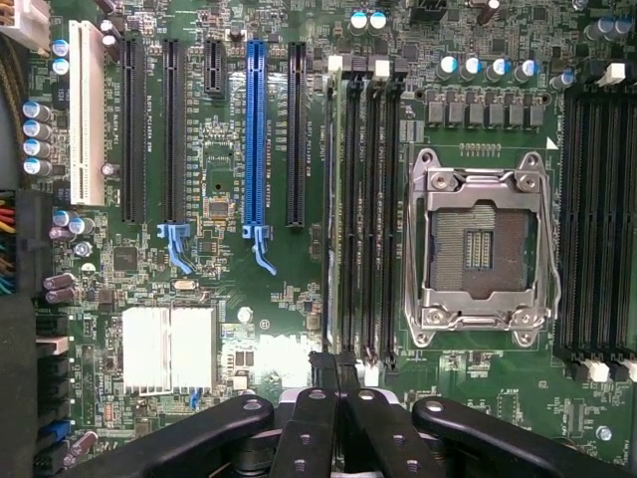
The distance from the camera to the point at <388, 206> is 20.3 cm.
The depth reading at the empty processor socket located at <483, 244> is 20.4 cm.
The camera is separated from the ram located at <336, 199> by 19.7 cm.
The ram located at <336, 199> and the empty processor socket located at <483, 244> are 8.0 cm apart.
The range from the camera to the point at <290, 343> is 20.6 cm.
